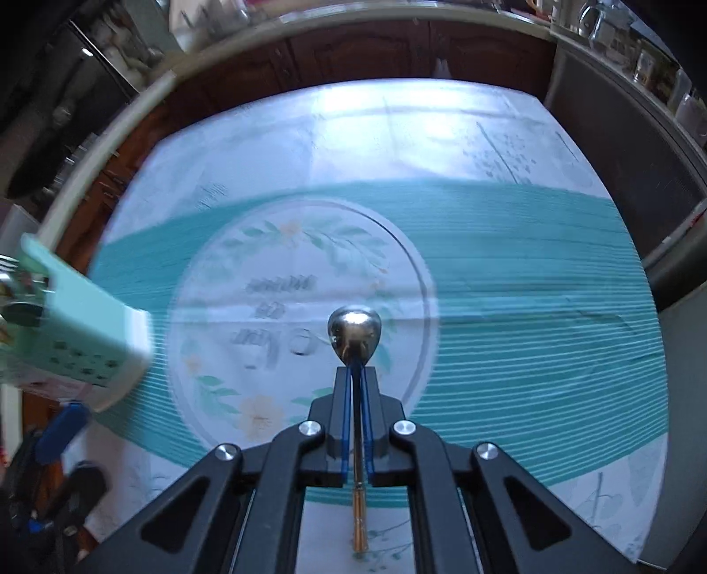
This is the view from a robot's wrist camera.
[request] How far does the camera sit from the point at <252, 331> (inches)? Roughly is fine.
[reply] About 7 inches.
[request] How far does the camera sit from the point at <529, 436> (inches)? Roughly is fine.
[reply] About 5 inches.
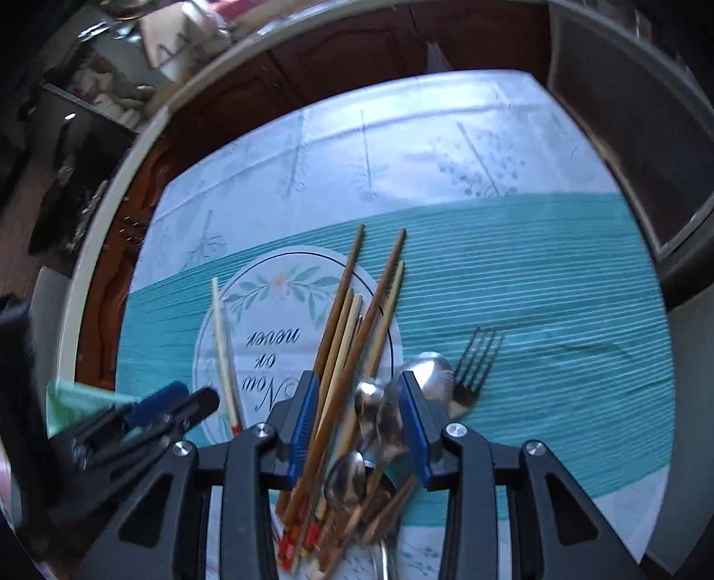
[request] How far does the camera sit from the point at <469, 148> (inches)? Roughly is fine.
[reply] About 8 inches.
[request] How far does the camera sit from the point at <570, 252> (inches)? Roughly is fine.
[reply] About 6 inches.
